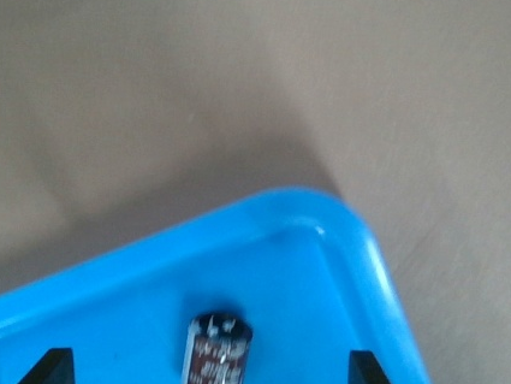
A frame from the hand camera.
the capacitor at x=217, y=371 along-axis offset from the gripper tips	0.039 meters
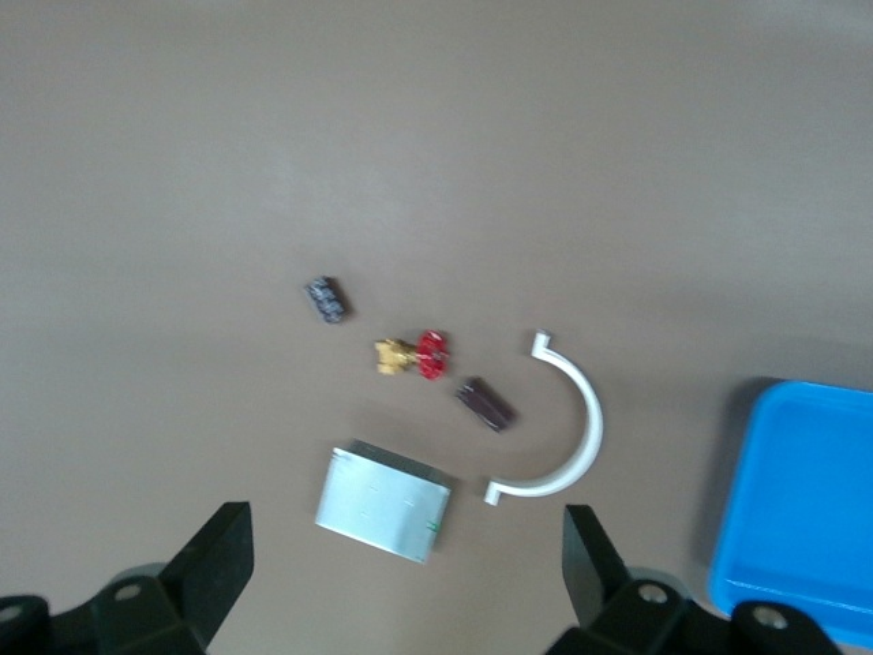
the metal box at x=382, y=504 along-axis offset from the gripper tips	0.406 meters
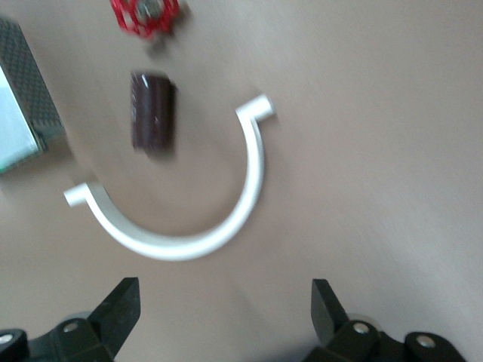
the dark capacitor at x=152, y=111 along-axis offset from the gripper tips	0.081 meters
